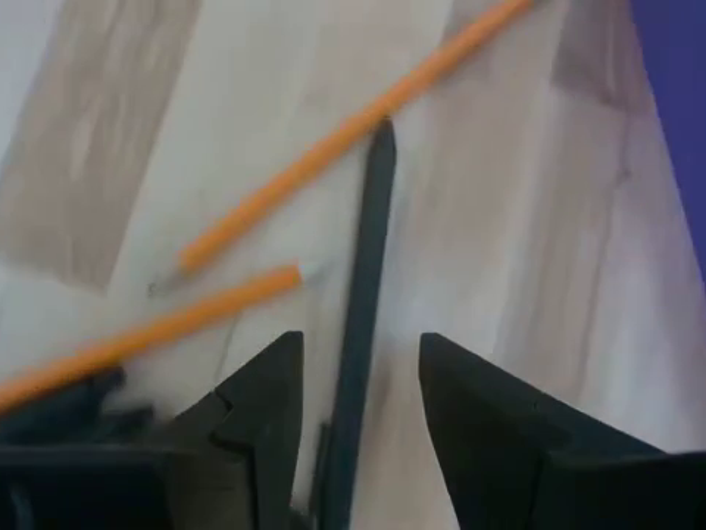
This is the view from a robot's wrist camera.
What distance separates the surface at column 669, row 159 from the camera in cm? Answer: 18.7
What depth would a depth sensor at the camera report for the surface at column 166, row 317 in cm? Answer: 15.2
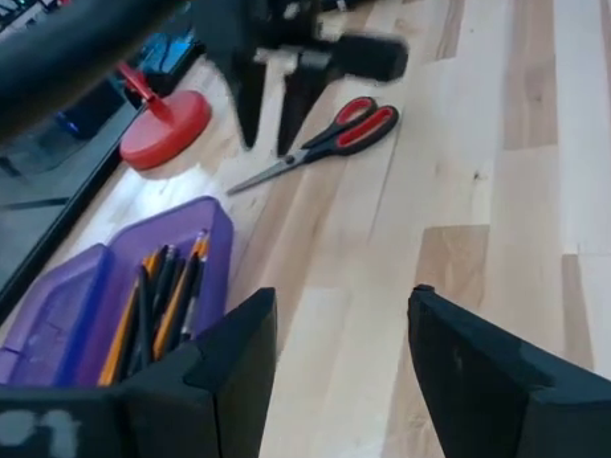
What distance separates the surface at column 130, row 158 from the camera in cm? Answer: 59.8
What depth would a depth sensor at the camera report for the surface at column 203, row 15 in cm? Answer: 25.5
